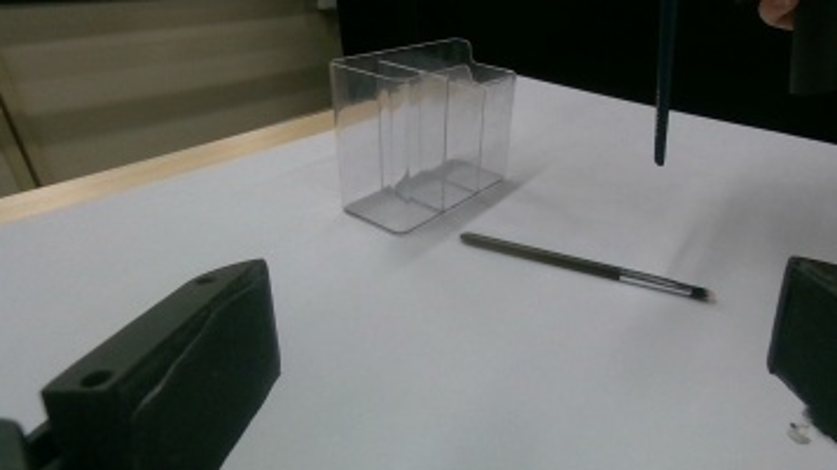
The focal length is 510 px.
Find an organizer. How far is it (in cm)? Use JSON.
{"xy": [422, 101], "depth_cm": 29.4}
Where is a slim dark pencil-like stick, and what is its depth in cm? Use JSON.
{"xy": [478, 239], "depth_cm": 32.0}
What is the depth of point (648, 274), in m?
0.295
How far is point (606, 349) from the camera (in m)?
0.248
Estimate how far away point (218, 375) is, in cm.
6.8
